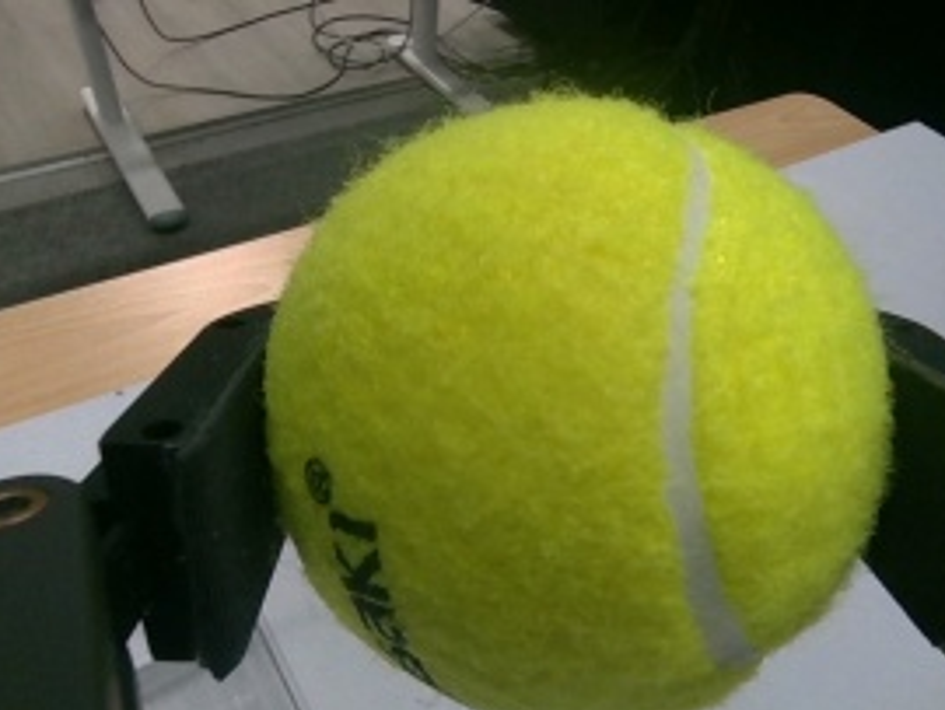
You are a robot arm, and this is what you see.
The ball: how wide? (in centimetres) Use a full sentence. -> The physical width of the ball comes out to 5.4cm.
